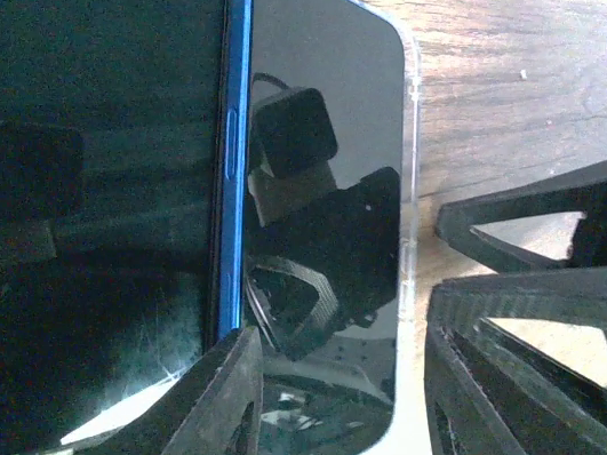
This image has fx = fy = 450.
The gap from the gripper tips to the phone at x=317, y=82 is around 8 cm.
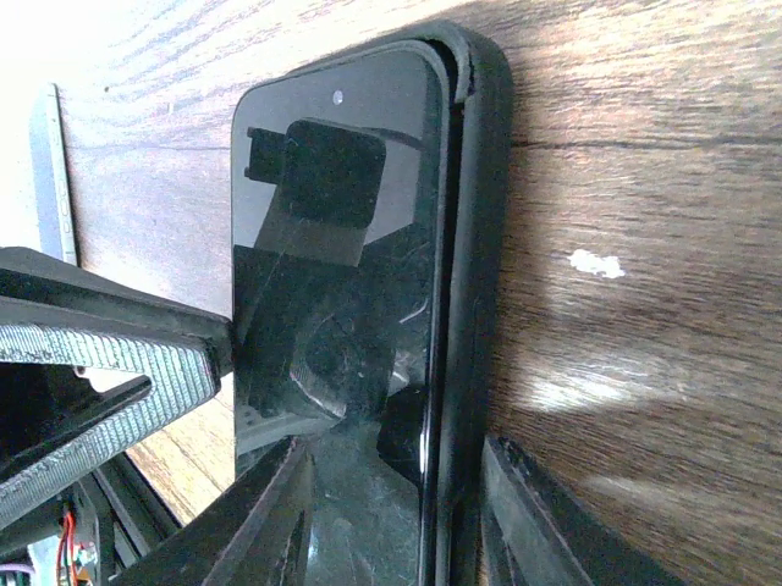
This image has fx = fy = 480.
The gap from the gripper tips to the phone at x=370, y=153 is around 6 cm.
